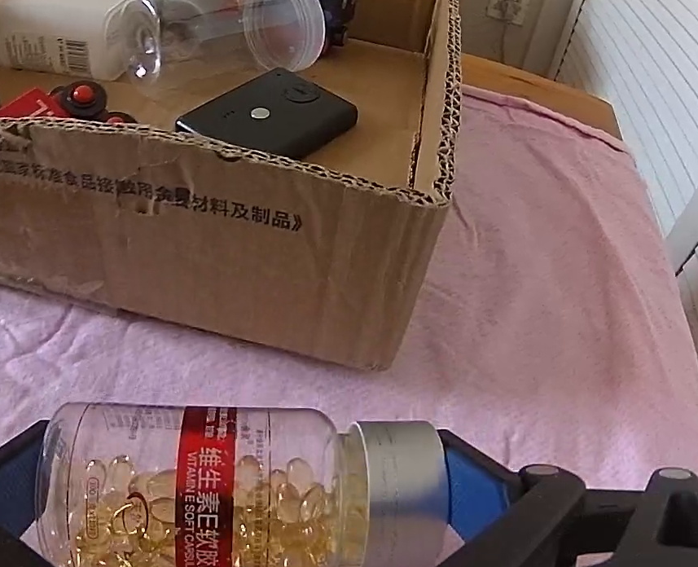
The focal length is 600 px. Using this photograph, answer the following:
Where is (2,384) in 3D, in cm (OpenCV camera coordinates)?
(-11.6, 3.5, 18.0)

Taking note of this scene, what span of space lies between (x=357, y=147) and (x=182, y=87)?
94 millimetres

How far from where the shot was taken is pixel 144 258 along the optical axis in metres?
0.18

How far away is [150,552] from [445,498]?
5.8cm

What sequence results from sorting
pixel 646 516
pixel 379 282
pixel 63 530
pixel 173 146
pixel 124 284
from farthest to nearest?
pixel 124 284 > pixel 379 282 > pixel 173 146 > pixel 63 530 > pixel 646 516

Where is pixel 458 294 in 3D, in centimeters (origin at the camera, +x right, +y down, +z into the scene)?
(4.5, 0.4, 24.5)

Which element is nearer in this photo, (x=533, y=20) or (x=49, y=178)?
(x=49, y=178)

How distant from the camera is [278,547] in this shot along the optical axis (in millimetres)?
105

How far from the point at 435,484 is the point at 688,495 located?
5.2cm

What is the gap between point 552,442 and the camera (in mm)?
204

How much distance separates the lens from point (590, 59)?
1028 millimetres

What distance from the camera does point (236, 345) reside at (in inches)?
8.19

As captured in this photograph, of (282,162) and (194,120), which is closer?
(282,162)

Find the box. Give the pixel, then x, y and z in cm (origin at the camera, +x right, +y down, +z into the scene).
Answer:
[185, 239], at (-4.7, -1.3, 17.0)

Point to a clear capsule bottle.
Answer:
(209, 499)

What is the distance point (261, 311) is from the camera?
0.612 ft

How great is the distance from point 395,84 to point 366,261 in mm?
191

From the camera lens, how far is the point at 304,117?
258 mm

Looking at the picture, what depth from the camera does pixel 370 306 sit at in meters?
0.18
